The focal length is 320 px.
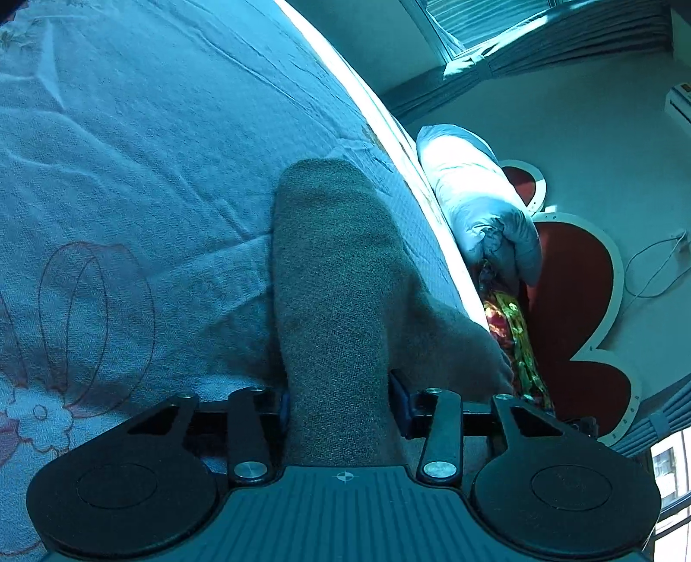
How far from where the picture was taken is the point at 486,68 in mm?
1283

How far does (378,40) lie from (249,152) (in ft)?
5.14

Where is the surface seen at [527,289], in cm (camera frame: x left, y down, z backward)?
(-78.5, -4.2, -123.5)

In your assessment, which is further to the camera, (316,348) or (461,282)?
(461,282)

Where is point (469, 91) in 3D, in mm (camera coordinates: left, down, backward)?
(-685, -1157, -1425)

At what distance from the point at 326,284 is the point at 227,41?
27.3 cm

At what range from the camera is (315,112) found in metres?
0.32

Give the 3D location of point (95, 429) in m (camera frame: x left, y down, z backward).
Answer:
(0.069, 0.036, -0.063)

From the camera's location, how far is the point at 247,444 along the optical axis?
0.07m

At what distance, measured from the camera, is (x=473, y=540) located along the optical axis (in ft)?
0.13

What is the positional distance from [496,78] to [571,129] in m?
0.52

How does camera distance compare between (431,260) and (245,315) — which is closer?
(245,315)

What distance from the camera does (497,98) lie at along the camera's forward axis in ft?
4.80

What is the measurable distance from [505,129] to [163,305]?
2029 millimetres

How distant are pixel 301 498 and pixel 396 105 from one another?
1814 mm

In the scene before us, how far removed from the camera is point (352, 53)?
1237mm

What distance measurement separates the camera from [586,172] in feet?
3.98

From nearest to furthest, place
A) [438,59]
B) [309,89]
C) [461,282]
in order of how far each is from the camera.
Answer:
1. [309,89]
2. [461,282]
3. [438,59]

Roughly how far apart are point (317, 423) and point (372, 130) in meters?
0.59

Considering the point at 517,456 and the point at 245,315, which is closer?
the point at 517,456

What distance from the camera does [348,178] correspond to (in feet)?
0.59

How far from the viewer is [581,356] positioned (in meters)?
1.00

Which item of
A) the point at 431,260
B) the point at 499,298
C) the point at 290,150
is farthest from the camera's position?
the point at 499,298
